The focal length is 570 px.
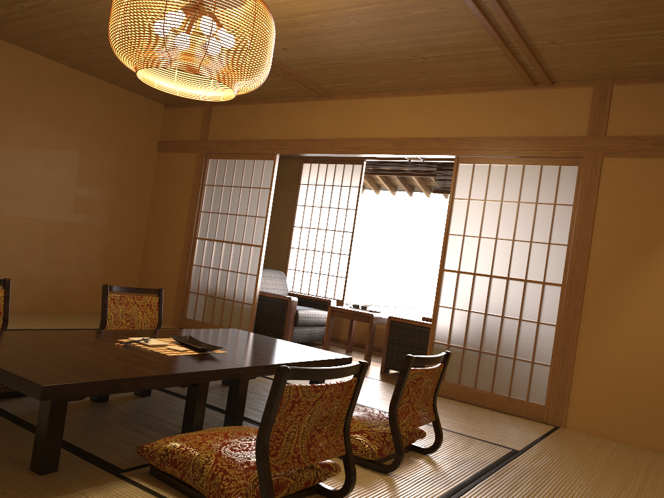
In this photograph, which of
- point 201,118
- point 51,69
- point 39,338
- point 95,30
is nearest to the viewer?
point 39,338

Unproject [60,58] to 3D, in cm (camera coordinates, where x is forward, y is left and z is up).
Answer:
(550, 259, 194)

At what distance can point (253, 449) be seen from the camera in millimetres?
2164

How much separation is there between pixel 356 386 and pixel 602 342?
8.28 feet

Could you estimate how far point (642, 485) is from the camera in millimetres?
2973

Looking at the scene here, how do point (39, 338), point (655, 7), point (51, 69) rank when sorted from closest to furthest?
1. point (39, 338)
2. point (655, 7)
3. point (51, 69)

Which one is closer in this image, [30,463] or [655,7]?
[30,463]

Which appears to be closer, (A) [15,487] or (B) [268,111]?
(A) [15,487]

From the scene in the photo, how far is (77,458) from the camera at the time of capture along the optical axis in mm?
2246

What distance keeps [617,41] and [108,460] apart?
3.59 metres

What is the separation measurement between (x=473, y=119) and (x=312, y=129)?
62.8 inches

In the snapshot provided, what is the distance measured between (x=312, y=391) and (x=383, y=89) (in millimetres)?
3693

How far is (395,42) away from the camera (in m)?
4.00

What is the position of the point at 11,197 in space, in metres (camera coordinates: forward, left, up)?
(5.43, 3.02, 0.60)

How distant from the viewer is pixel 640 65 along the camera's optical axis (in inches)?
149

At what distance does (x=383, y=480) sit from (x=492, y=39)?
9.22 feet

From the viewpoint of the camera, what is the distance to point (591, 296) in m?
4.04

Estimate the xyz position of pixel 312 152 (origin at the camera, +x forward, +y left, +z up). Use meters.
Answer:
(5.50, 0.19, 1.04)

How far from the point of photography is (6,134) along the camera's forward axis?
5328mm

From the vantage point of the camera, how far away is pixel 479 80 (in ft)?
14.7

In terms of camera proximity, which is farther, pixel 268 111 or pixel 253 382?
pixel 268 111

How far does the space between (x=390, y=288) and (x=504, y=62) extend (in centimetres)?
978

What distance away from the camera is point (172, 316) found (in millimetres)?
6359
